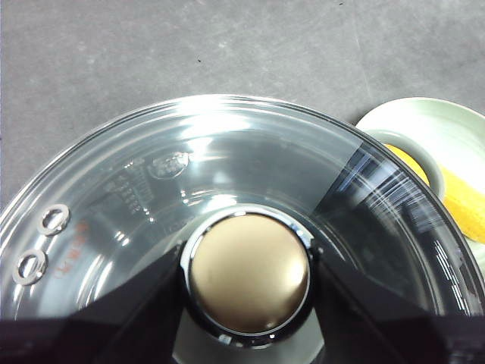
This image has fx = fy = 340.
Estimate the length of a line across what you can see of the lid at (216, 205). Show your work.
Real span ≈ 22.9 cm
Endpoints: (6, 208), (440, 203)
Apparent span = sqrt((440 - 6)^2 + (208 - 203)^2) = 434 px
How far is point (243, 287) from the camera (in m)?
0.105
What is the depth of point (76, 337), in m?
0.063
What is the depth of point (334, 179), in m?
0.205
